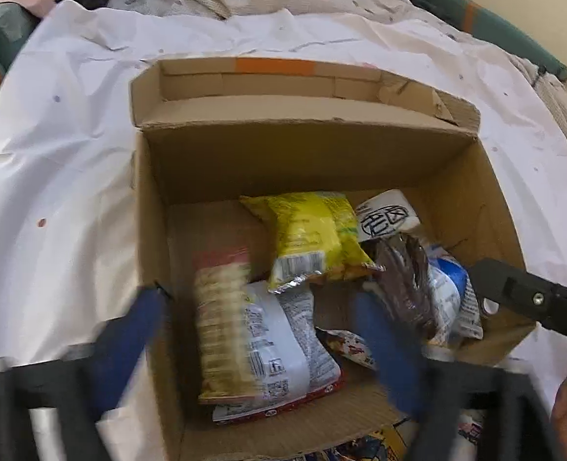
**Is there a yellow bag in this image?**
yes

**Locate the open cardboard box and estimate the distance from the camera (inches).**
304,129, 7.1 inches

